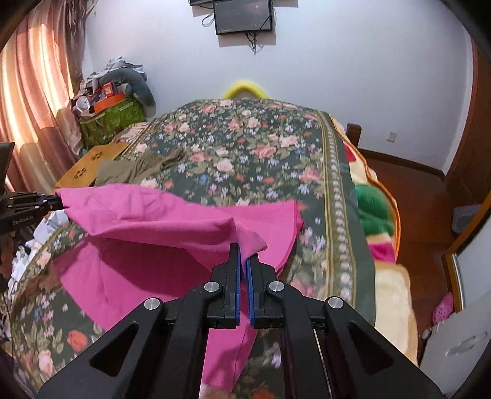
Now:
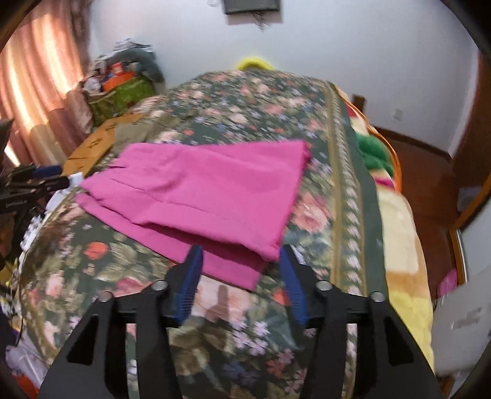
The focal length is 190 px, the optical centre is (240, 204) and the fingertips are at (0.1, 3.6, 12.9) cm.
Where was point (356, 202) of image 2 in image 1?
[350, 291]
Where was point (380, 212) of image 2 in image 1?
[375, 299]
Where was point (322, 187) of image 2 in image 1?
[313, 273]
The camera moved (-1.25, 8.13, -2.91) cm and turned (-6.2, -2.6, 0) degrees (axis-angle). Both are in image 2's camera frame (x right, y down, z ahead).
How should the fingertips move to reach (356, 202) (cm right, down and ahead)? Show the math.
Same point in image 1: (350, 291)
Lens distortion: too large to triangulate
Depth by eye ≈ 20.3 cm
Right of the camera ≈ 14.3 cm
Down from the camera ≈ -0.2 cm
Offset = (right, down, depth) − fingertips = (14.3, -0.2, 20.3) − (0.1, 3.6, 12.9) = (14.2, -3.8, 7.4) cm
If I closed now, would that point be between the fingertips? no
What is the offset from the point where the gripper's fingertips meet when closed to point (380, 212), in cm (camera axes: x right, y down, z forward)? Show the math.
Same point in image 1: (375, 299)
Lens distortion: too large to triangulate
Depth by eye ≈ 18.6 cm
Right of the camera ≈ 17.1 cm
Down from the camera ≈ 1.0 cm
Offset = (right, down, depth) − fingertips = (17.1, 1.0, 18.6) − (0.1, 3.6, 12.9) = (17.0, -2.6, 5.7) cm
If I closed now, would that point be between the fingertips? no
